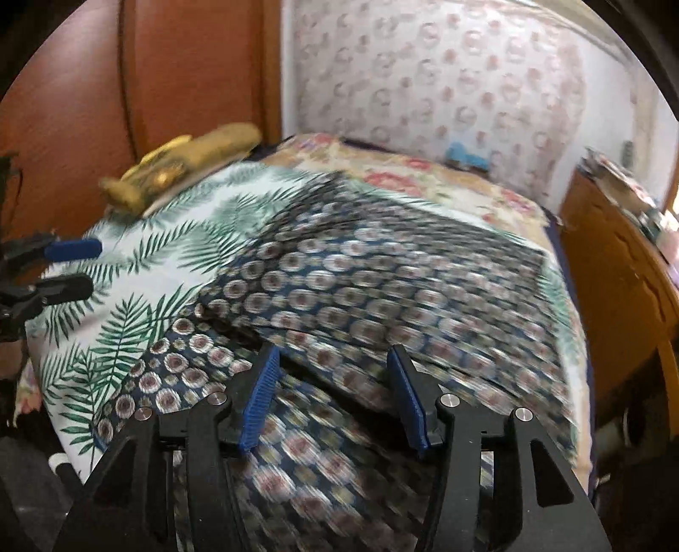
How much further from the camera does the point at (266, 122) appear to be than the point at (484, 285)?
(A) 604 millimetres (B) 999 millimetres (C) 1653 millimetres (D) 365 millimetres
(B) 999 millimetres
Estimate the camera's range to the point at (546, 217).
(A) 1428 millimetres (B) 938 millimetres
(B) 938 millimetres
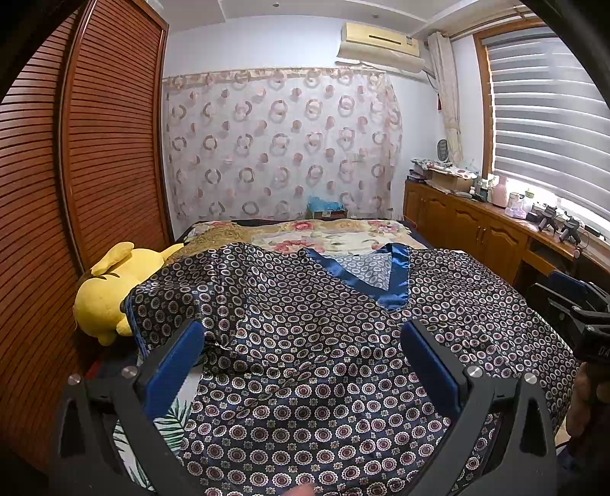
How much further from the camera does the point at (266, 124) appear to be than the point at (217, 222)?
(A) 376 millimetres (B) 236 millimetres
(A) 376 millimetres
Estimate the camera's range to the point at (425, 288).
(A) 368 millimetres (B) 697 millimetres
(A) 368 millimetres
